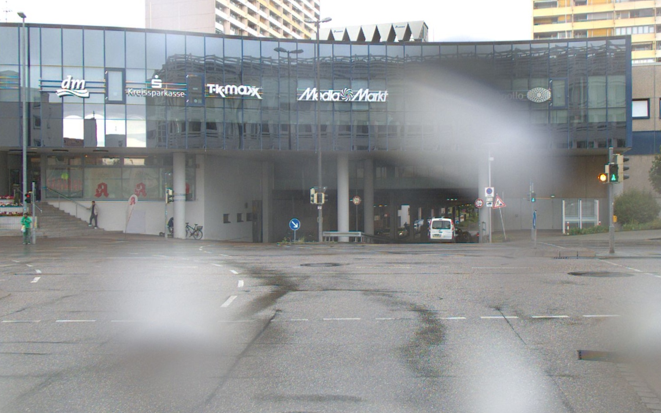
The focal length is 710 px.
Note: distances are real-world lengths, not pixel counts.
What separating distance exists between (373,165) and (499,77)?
14.0 meters

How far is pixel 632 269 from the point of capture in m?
16.5

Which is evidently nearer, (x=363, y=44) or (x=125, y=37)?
(x=125, y=37)

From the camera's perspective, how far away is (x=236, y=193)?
5470cm

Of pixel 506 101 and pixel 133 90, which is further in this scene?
pixel 506 101

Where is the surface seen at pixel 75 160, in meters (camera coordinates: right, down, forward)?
(-17.96, -3.08, 50.01)

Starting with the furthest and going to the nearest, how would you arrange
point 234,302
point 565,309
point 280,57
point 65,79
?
point 280,57
point 65,79
point 234,302
point 565,309

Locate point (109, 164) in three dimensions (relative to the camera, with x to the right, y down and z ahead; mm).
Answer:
(-15435, -2765, 49472)

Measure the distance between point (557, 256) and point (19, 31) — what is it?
3385 centimetres

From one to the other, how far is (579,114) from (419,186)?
1323 centimetres

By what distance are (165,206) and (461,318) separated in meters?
41.4

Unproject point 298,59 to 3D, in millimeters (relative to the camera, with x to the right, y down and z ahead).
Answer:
(-2081, -9133, 46263)

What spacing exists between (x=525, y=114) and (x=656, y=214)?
1077 cm

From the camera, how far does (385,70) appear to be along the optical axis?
1862 inches

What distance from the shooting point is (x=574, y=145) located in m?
46.7

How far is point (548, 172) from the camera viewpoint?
54.2 metres

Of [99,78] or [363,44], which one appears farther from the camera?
[363,44]

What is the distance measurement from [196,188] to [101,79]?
1008 centimetres

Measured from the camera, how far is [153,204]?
48484mm

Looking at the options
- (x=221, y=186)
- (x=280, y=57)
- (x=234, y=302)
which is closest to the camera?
(x=234, y=302)

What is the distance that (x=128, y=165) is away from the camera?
1889 inches

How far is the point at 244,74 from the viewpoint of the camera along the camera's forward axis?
45465 millimetres

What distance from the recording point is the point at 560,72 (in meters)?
46.8
